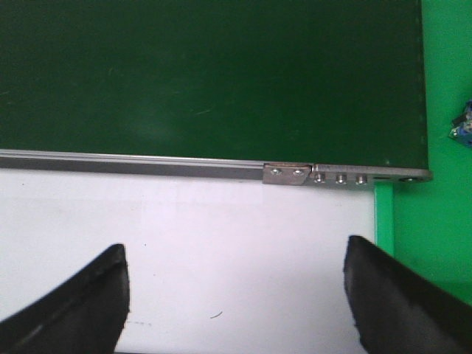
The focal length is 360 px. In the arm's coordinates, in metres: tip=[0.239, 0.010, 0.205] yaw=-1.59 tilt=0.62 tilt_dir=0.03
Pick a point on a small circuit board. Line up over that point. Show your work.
Small circuit board: at (461, 132)
Going straight down, the gripper lands at: (249, 266)
Offset right in the image ≈ 0.178 m
Offset up in the image ≈ 0.105 m
Image right, in the arm's axes = (cos(yaw), sin(yaw)) = (cos(-1.59), sin(-1.59)) = (-0.019, -1.000)
Image up, in the arm's axes = (-sin(yaw), cos(yaw)) = (1.000, -0.019)
Move = offset right · image right + offset up · image up = 0.178 · (-0.019, -1.000) + 0.105 · (1.000, -0.019) = (0.102, -0.180) m
Target = tip + move = (0.239, 0.010) + (0.102, -0.180) = (0.341, -0.170) m
Length of the move = √(0.102² + (-0.180)²) = 0.207 m
Lined up already (within 0.02 m)? 0.207 ≥ 0.02, so no
